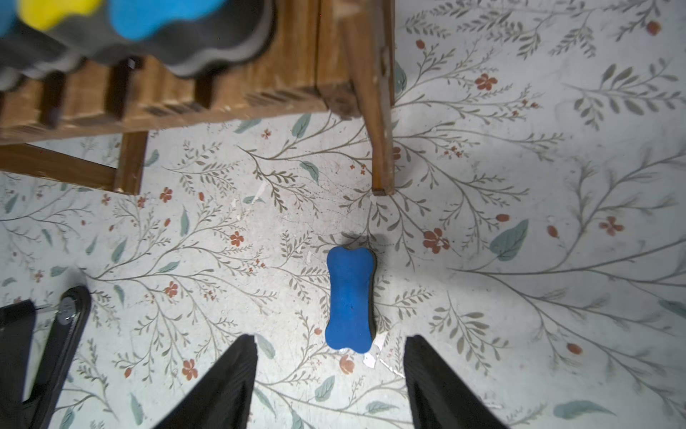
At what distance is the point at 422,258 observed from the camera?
0.625 feet

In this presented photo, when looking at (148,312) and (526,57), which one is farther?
(148,312)

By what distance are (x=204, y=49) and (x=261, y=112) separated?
0.02m

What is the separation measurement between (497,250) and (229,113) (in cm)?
19.3

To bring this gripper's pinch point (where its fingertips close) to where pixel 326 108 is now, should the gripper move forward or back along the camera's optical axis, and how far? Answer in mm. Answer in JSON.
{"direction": "back", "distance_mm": 19}

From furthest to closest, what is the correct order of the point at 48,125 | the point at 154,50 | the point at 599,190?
the point at 599,190, the point at 48,125, the point at 154,50

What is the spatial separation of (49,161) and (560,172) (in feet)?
1.32

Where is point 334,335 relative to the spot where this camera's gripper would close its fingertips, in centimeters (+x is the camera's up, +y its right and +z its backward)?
(-3.6, 0.1, -8.3)

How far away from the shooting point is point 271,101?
75 mm

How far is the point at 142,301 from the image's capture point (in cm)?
25.6

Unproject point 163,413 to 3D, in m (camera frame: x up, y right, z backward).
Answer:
(-0.182, -0.161, -0.230)

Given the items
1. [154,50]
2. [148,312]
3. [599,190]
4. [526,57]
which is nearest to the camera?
[154,50]

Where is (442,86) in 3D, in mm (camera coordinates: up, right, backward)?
(99, 94, -205)

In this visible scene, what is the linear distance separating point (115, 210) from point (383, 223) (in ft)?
1.02

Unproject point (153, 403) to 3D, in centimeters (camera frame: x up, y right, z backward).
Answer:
(-17.6, -17.4, -23.5)

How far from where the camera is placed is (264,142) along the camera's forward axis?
0.802 feet

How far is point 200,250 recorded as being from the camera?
24.5cm

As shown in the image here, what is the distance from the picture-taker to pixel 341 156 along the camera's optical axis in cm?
22.0

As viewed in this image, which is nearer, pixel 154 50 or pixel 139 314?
pixel 154 50

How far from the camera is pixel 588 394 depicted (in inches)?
6.05

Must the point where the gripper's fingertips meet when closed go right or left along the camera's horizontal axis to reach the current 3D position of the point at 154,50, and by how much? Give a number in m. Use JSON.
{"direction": "left", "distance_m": 0.049}

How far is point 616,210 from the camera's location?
0.534 ft

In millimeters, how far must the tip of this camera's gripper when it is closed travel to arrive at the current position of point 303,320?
121

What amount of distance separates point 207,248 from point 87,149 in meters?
0.24

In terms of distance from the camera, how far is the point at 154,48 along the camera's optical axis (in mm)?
65

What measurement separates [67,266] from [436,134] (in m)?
0.44

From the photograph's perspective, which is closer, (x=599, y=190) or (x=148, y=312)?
(x=599, y=190)
